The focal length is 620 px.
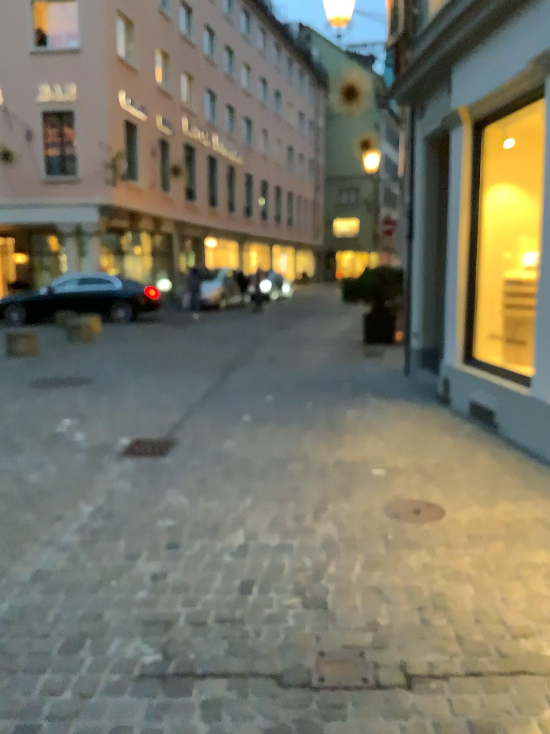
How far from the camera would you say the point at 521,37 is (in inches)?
176

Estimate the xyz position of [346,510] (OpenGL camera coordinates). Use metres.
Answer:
(0.40, -0.84, -3.44)

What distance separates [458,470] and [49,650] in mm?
2763

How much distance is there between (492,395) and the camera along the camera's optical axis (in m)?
4.98

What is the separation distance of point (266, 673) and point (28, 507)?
210 centimetres

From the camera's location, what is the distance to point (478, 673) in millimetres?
2010

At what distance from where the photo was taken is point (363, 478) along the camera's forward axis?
13.0 ft

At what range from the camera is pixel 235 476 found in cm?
412

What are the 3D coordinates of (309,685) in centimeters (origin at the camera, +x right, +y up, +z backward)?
(11, -104, -199)

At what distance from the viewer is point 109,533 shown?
127 inches

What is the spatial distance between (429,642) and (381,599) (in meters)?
0.32

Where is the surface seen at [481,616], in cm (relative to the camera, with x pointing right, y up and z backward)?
(78, -97, -234)

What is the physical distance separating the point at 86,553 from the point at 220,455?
169cm

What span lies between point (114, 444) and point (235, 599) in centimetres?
264

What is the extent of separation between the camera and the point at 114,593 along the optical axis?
2.61 m

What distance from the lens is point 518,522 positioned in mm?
3225

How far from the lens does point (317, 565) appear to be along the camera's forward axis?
9.20 ft

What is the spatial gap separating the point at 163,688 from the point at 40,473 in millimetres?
2544
